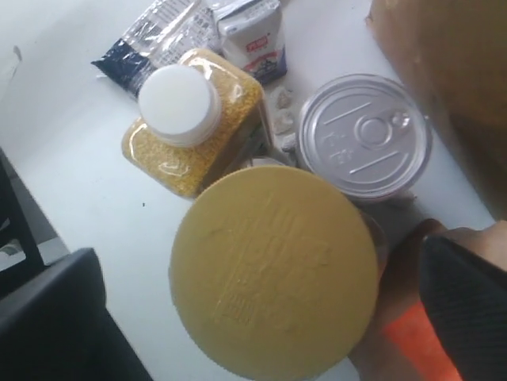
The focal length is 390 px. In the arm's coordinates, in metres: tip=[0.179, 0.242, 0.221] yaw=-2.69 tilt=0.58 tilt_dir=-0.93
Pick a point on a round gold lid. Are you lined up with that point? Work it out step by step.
Round gold lid: pixel (273, 269)
Going straight down, the gripper lands at: (268, 276)
Gap right in the image ≈ 0.003 m
Gap up in the image ≈ 0.003 m
Image right, in the arm's axes = (cos(yaw), sin(yaw)) = (cos(-2.69), sin(-2.69)) = (-0.900, -0.436)
Image up, in the arm's axes = (-sin(yaw), cos(yaw)) = (0.436, -0.900)
Move = gap right · image right + gap up · image up = 0.003 · (-0.900, -0.436) + 0.003 · (0.436, -0.900) = (-0.001, -0.004) m
Goal = tip + move = (0.179, 0.242) + (-0.001, -0.004) = (0.178, 0.238) m
Distance to move = √((-0.001)² + (-0.004)²) = 0.004 m
Lined up (within 0.02 m)? 0.004 < 0.02, so yes
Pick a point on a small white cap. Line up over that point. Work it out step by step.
Small white cap: pixel (180, 105)
Going straight down, the gripper lands at: (268, 276)
Gap right in the image ≈ -0.043 m
Gap up in the image ≈ 0.080 m
Image right, in the arm's axes = (cos(yaw), sin(yaw)) = (cos(-2.69), sin(-2.69)) = (-0.900, -0.436)
Image up, in the arm's axes = (-sin(yaw), cos(yaw)) = (0.436, -0.900)
Move = gap right · image right + gap up · image up = -0.043 · (-0.900, -0.436) + 0.080 · (0.436, -0.900) = (0.074, -0.053) m
Goal = tip + move = (0.179, 0.242) + (0.074, -0.053) = (0.253, 0.189) m
Distance to move = √(0.074² + (-0.053)²) = 0.091 m
Lined up to begin with (within 0.02 m)? 0.091 ≥ 0.02, so no
